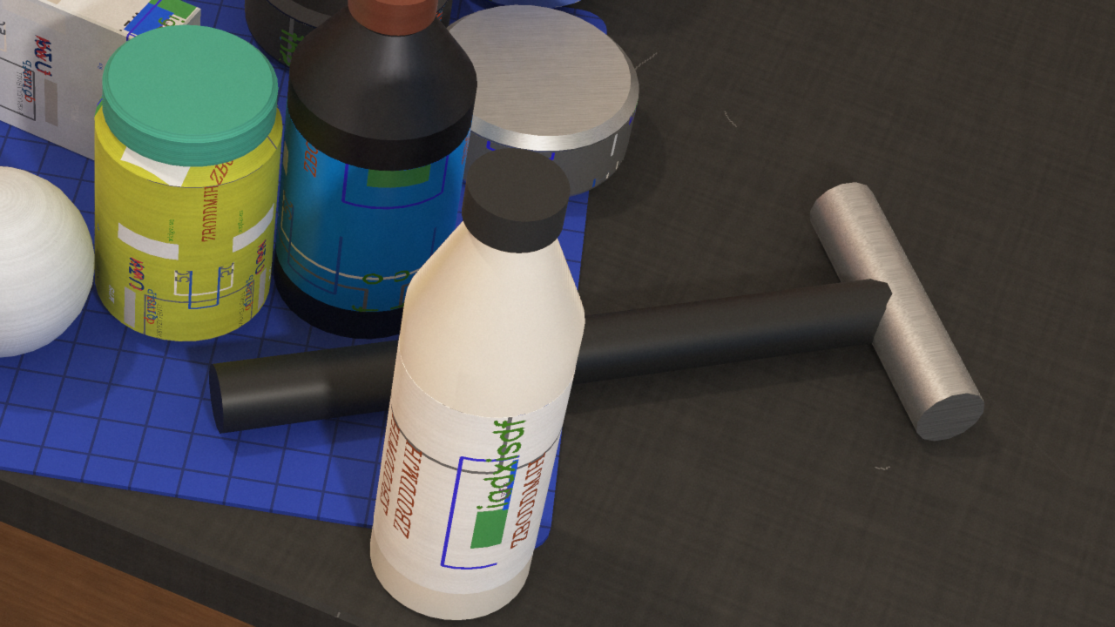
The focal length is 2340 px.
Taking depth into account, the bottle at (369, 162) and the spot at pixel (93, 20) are 13.1 centimeters apart.
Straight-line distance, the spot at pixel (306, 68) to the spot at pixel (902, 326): 24.3 centimeters.
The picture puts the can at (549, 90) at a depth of 91.6 centimeters.
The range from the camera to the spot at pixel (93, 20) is 85.2 centimeters.
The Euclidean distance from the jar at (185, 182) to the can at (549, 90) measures 18.5 centimeters.
